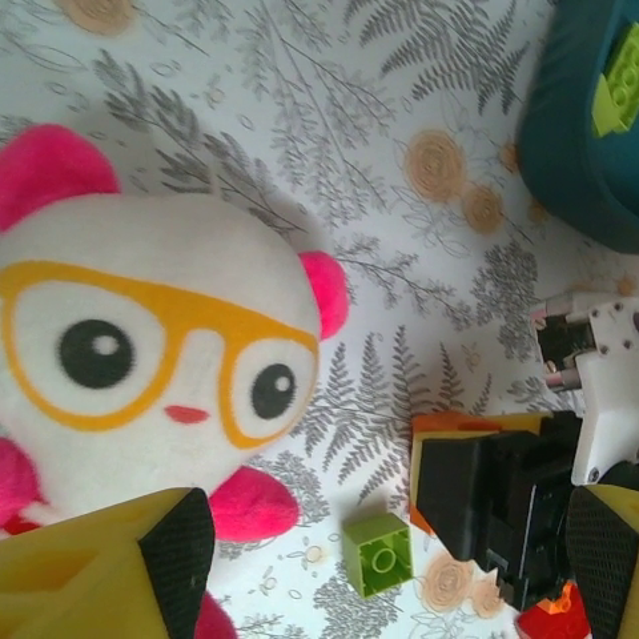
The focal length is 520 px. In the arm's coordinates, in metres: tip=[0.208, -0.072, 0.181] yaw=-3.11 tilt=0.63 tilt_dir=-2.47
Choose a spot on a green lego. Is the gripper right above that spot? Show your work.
Green lego: pixel (377, 554)
Spot straight below the gripper: (249, 405)
Offset right in the image ≈ 0.080 m
Offset up in the image ≈ -0.104 m
Image right, in the arm's axes = (cos(yaw), sin(yaw)) = (cos(-3.11), sin(-3.11)) = (-1.000, -0.032)
Image up, in the arm's axes = (-sin(yaw), cos(yaw)) = (0.032, -1.000)
Move = offset right * image right + offset up * image up = 0.080 * (-1.000, -0.032) + (-0.104) * (0.032, -1.000) = (-0.083, 0.101) m
Target = tip + move = (0.208, -0.072) + (-0.083, 0.101) = (0.125, 0.029) m
Distance to move = sqrt((-0.083)^2 + 0.101^2) = 0.131 m
Lined up (within 0.02 m)? 0.131 >= 0.02, so no
